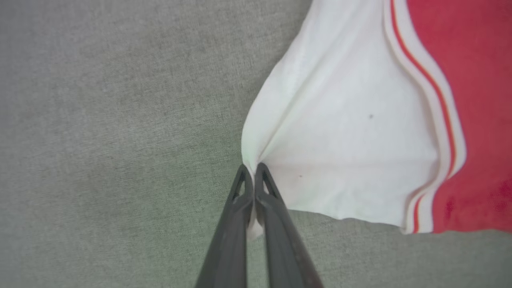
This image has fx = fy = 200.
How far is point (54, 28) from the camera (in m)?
0.127
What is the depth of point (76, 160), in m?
0.128
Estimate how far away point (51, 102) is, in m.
0.130
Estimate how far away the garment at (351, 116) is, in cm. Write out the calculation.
True span ~ 12.5 cm
Edges: (247, 118), (458, 115)
Span in pixels = sqrt((458 - 247)**2 + (118 - 115)**2) = 211 px
Depth = focal length * true span / span in pixels = 200 * 12.5 / 211 = 11.8 cm
